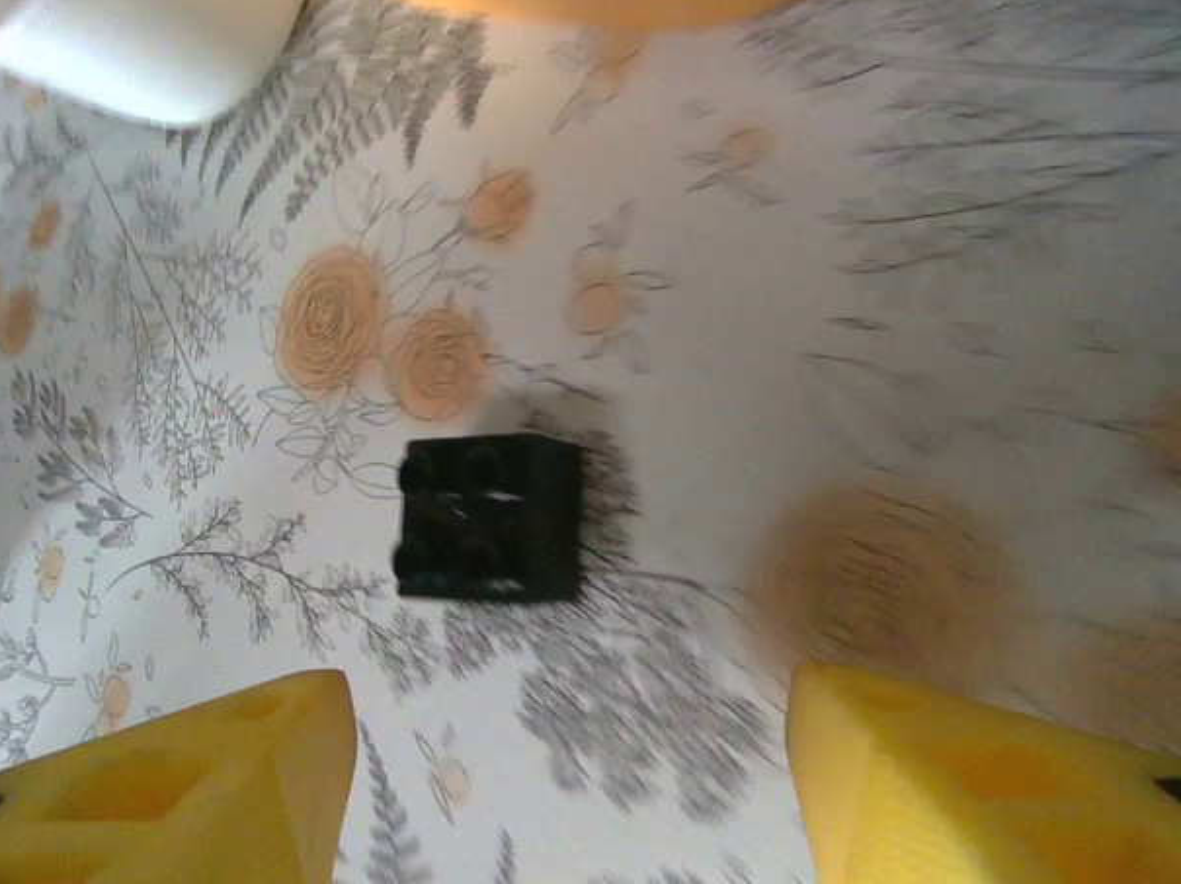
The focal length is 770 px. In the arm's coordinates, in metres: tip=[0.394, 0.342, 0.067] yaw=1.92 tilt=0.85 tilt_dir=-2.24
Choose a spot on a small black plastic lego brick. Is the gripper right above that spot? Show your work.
Small black plastic lego brick: at (488, 514)
Where the gripper would land: (712, 675)
Gap right in the picture ≈ -0.034 m
Gap up in the picture ≈ 0.029 m
Picture right, in the arm's axes = (cos(yaw), sin(yaw)) = (cos(1.92), sin(1.92)) = (-0.342, 0.940)
Picture up, in the arm's axes = (-sin(yaw), cos(yaw)) = (-0.940, -0.342)
Move = gap right · picture right + gap up · picture up = -0.034 · (-0.342, 0.940) + 0.029 · (-0.940, -0.342) = (-0.016, -0.042) m
Target = tip + move = (0.394, 0.342) + (-0.016, -0.042) = (0.378, 0.300) m
Distance to move = √((-0.016)² + (-0.042)²) = 0.045 m
Lined up (within 0.02 m)? 0.045 ≥ 0.02, so no
